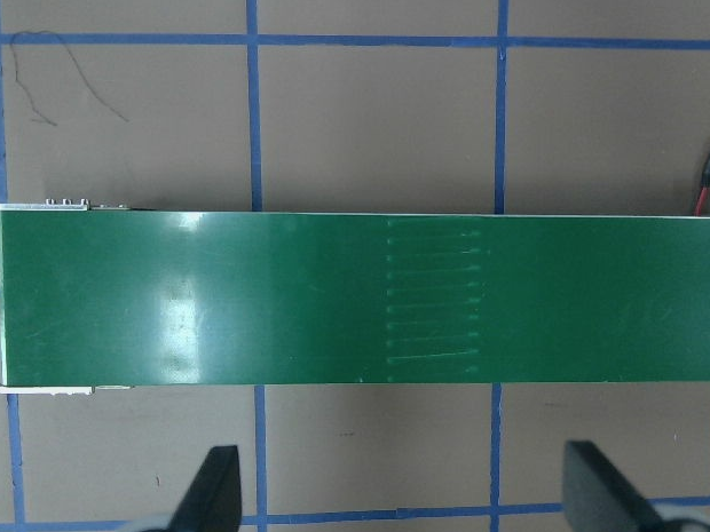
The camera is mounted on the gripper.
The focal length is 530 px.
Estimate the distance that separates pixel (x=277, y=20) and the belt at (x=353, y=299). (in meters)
0.280 m
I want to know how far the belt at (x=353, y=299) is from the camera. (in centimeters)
46.0 cm
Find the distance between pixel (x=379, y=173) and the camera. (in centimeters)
52.3 cm
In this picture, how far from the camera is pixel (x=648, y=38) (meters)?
0.527 m
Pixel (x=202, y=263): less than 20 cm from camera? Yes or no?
no
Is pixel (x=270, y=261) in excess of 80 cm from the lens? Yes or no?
no
